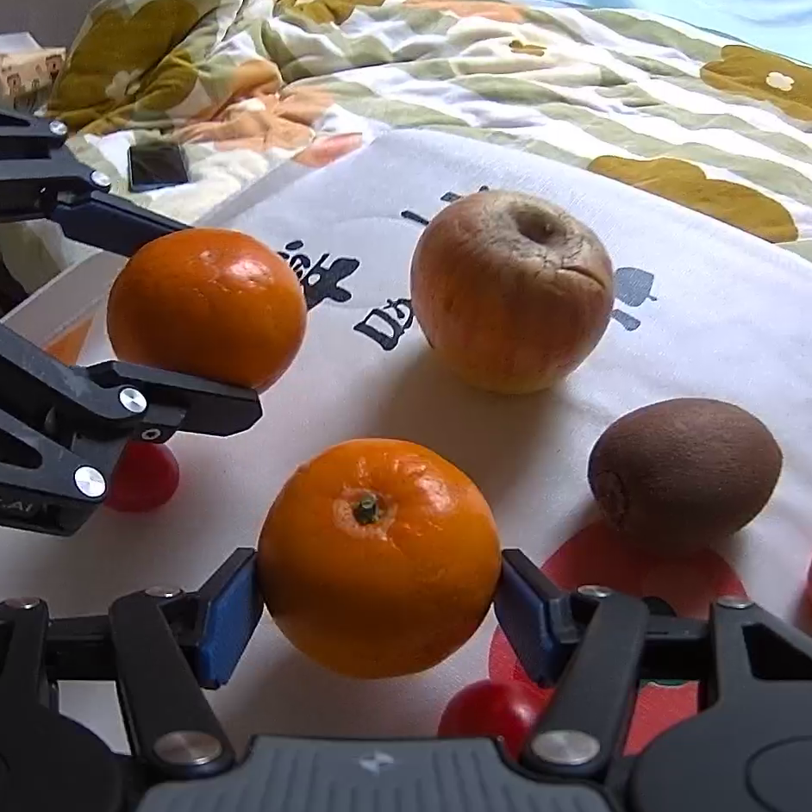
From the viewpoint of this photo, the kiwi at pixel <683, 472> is 17 cm away.
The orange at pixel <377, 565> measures 5 cm across.
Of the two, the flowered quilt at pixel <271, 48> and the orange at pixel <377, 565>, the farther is the flowered quilt.
